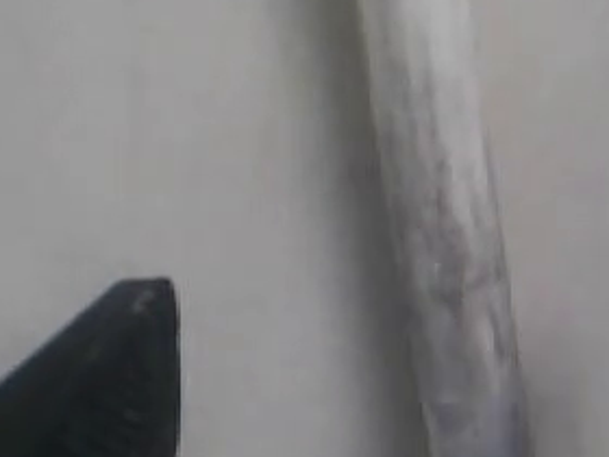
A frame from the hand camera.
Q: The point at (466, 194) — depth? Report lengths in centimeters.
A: 13.8 cm
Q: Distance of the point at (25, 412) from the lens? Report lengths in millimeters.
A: 91 mm
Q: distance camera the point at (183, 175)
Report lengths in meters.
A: 0.147 m
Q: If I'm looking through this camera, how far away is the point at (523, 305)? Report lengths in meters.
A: 0.149 m
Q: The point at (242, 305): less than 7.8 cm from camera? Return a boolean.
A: false
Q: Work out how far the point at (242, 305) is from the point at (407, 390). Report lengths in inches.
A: 1.1 in
